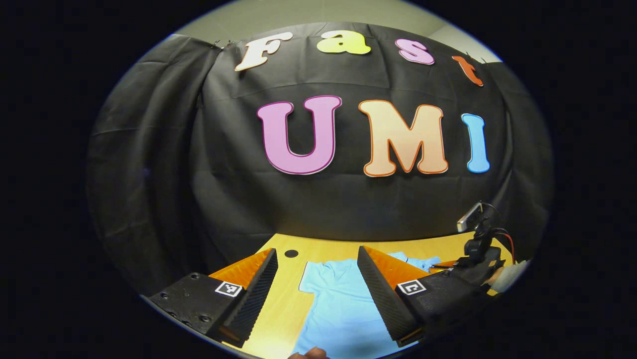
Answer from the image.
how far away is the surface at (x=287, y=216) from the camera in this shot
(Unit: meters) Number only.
0.624

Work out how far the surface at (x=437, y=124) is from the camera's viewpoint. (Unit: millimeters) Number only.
424

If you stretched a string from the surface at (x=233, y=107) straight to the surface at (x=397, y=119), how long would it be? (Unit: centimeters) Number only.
64.3

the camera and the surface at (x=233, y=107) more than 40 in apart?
no

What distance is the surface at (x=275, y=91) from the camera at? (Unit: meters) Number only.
0.492

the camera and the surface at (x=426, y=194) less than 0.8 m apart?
yes

